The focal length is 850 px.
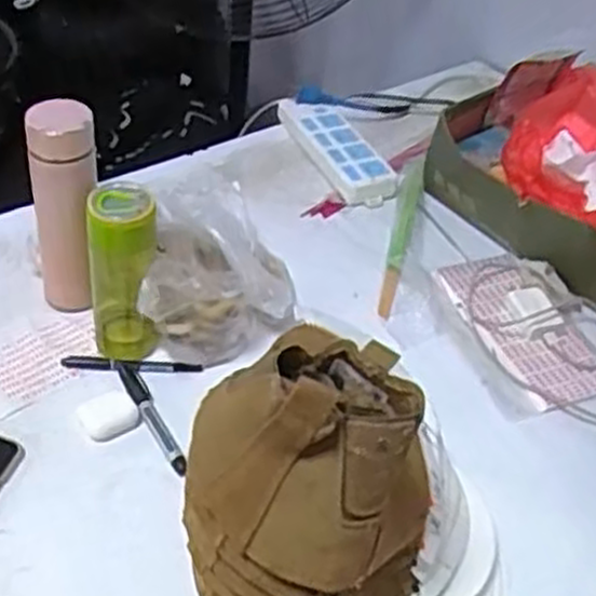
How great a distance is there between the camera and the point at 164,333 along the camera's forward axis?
90.1cm

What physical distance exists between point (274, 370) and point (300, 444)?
0.045m

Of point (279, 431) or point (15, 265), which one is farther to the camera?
point (15, 265)

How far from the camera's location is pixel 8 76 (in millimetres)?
1798

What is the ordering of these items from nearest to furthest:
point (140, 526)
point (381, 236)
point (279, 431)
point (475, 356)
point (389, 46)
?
point (279, 431), point (140, 526), point (475, 356), point (381, 236), point (389, 46)

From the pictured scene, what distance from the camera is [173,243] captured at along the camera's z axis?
95.1 cm

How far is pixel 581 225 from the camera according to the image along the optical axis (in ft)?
3.182

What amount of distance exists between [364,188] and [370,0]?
576 millimetres

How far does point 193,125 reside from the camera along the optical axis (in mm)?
2001

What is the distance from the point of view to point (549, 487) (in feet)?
2.744

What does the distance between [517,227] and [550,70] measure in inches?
10.98

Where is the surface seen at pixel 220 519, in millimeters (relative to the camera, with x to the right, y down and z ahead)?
(-51, 146, 563)

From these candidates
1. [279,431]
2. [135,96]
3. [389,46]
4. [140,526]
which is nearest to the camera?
[279,431]

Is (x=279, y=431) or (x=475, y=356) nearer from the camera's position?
(x=279, y=431)

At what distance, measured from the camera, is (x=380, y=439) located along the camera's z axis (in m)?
0.505

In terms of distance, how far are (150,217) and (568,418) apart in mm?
480

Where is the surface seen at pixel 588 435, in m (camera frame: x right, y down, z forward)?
(0.296, 0.140, 0.895)

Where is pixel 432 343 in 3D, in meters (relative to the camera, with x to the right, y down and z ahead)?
(0.148, 0.050, 0.953)

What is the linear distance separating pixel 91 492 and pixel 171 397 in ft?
0.536

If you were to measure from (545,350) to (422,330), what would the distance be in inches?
5.40

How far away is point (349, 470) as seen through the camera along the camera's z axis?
51.2cm

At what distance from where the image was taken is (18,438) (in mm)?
803

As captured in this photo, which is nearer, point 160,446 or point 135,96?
point 160,446
